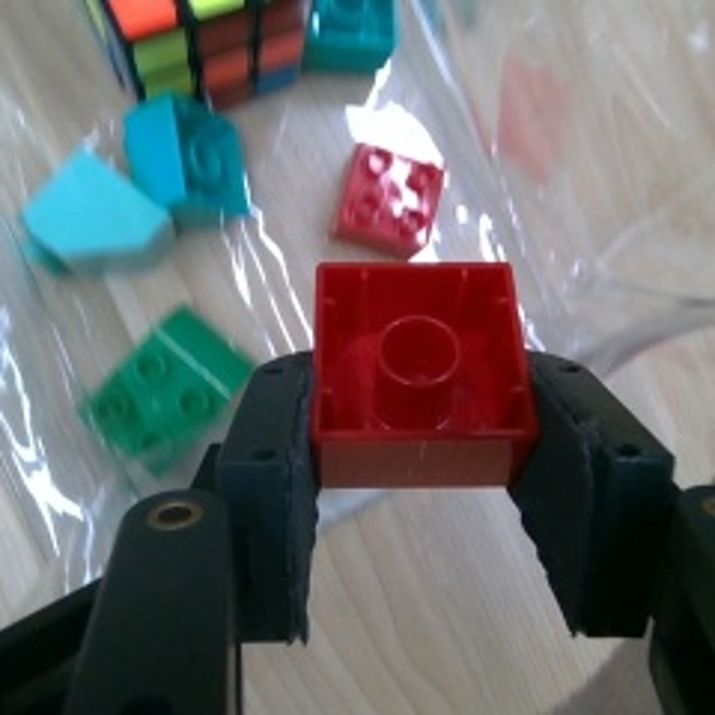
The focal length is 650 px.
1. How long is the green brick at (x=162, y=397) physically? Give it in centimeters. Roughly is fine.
5
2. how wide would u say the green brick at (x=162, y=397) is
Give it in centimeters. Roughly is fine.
3
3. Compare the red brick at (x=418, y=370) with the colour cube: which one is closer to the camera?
red brick
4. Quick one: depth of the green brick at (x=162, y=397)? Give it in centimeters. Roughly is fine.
19
